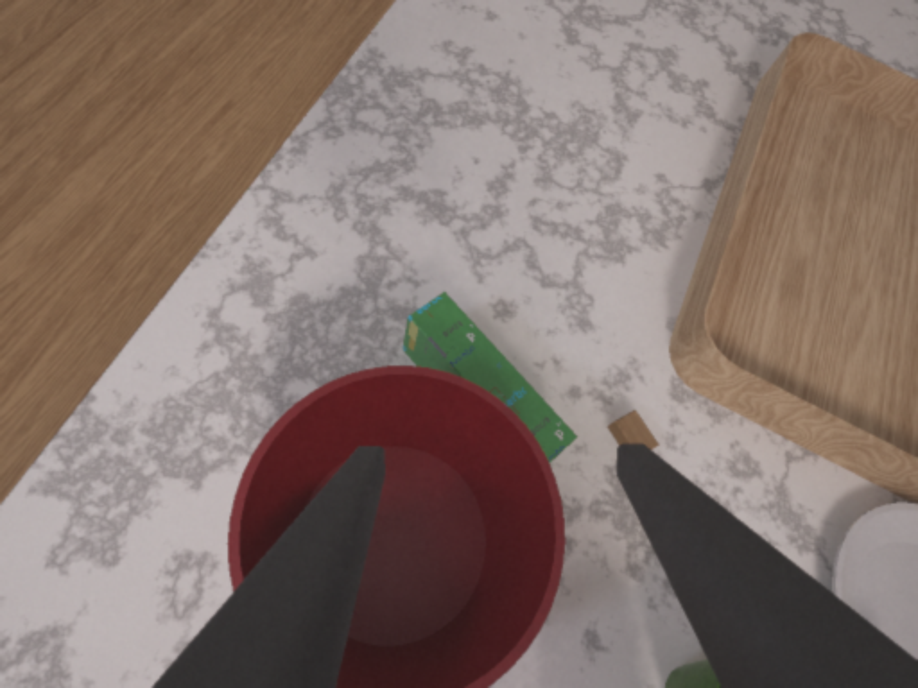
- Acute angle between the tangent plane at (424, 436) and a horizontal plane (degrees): 80
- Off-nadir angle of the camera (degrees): 26
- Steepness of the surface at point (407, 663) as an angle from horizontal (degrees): 81
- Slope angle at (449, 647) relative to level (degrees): 81
